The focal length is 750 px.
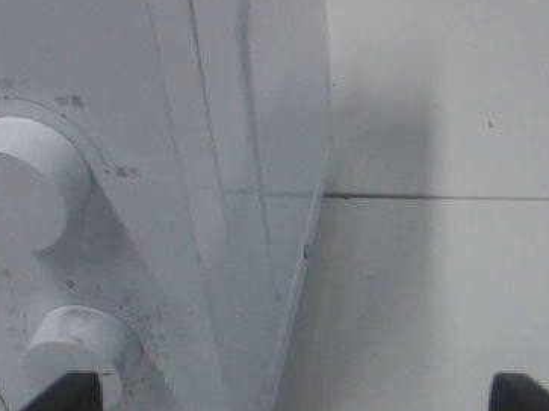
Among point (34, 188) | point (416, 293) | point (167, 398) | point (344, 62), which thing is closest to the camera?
point (34, 188)

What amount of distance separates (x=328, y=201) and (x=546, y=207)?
0.144 meters

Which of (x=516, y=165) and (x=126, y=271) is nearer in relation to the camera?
(x=126, y=271)

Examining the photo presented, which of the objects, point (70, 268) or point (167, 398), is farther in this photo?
point (167, 398)

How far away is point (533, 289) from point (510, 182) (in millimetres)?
109

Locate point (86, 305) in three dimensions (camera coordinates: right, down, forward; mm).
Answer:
(-64, 35, 261)

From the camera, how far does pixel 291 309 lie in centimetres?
39.6

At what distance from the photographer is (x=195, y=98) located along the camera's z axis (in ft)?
0.758

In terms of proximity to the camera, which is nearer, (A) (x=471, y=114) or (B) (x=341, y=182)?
(B) (x=341, y=182)

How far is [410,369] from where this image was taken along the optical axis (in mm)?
389

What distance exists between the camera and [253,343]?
0.317m

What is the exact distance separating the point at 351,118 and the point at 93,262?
39.3cm

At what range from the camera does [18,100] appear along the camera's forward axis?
0.216m

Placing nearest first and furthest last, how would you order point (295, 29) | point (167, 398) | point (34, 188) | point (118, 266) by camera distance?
point (34, 188) < point (118, 266) < point (167, 398) < point (295, 29)

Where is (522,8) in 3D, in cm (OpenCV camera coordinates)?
(25.2, -20.0, 77.0)

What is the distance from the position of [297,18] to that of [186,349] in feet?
0.634

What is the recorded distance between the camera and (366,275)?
45.2cm

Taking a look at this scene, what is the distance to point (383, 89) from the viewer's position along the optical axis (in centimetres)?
64.6

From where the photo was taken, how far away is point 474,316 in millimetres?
418

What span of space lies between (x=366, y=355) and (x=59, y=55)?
25.2cm

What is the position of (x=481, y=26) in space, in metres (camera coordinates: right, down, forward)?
(0.202, -0.175, 0.739)

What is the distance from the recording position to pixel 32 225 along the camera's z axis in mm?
222

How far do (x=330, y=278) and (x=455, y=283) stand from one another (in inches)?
2.92
